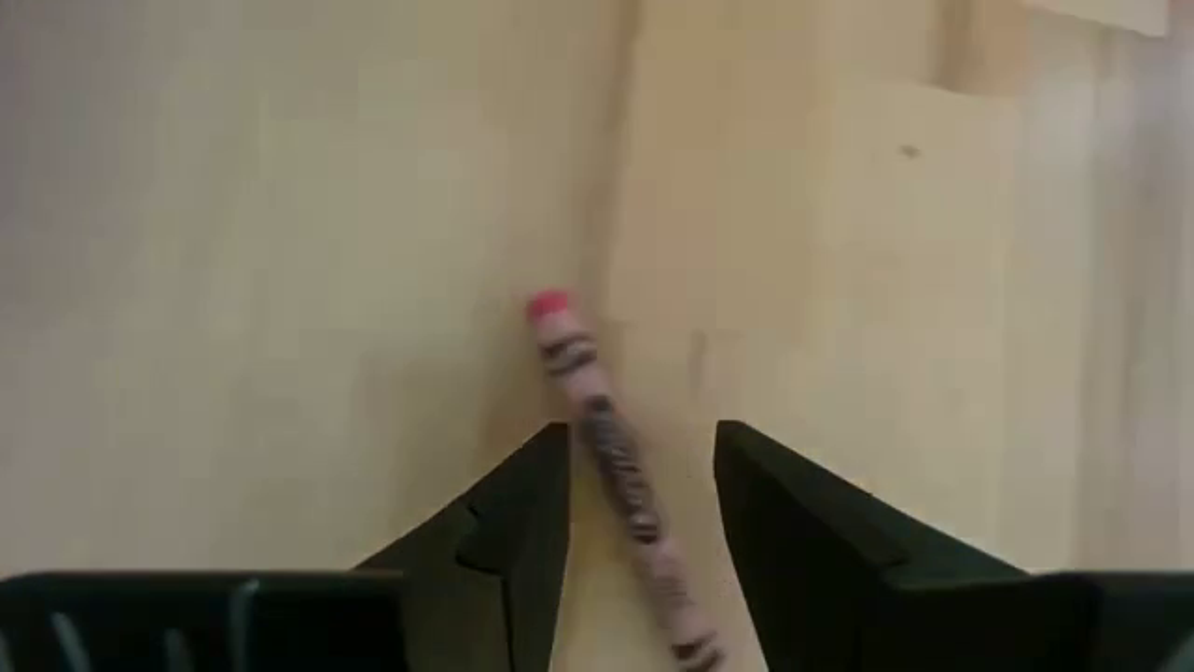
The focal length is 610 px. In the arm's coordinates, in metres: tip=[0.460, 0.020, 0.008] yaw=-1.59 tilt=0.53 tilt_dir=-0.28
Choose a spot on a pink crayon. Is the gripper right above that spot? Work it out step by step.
Pink crayon: pixel (562, 335)
Going straight down, the gripper lands at: (639, 441)
Offset right in the image ≈ -0.016 m
Offset up in the image ≈ 0.021 m
Image right, in the arm's axes = (cos(yaw), sin(yaw)) = (cos(-1.59), sin(-1.59)) = (-0.019, -1.000)
Image up, in the arm's axes = (-sin(yaw), cos(yaw)) = (1.000, -0.019)
Move = offset right × image right + offset up × image up = -0.016 × (-0.019, -1.000) + 0.021 × (1.000, -0.019) = (0.021, 0.016) m
Goal = tip + move = (0.460, 0.020) + (0.021, 0.016) = (0.481, 0.036) m
Length of the move = √(0.021² + 0.016²) = 0.026 m
Lined up (within 0.02 m)? 0.026 ≥ 0.02, so no
